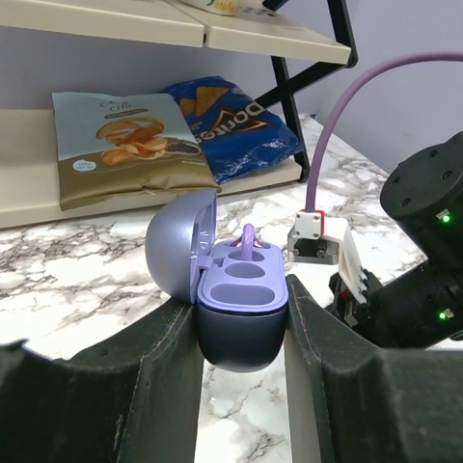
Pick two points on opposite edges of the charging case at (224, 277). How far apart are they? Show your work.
Physical span ≈ 5.4 cm
Edges: (174, 200), (276, 355)
Span in pixels = √((276 − 174)² + (355 − 200)²) = 186 px
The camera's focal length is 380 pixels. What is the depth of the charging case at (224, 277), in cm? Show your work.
Depth = focal length × physical span / span in pixels = 380 × 5.4 / 186 = 11.0 cm
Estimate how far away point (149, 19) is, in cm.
35.8
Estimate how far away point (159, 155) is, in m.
0.504
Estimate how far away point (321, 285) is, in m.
0.486
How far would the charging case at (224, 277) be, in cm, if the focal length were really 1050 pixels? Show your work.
Depth = focal length × physical span / span in pixels = 1050 × 5.4 / 186 = 30.5 cm
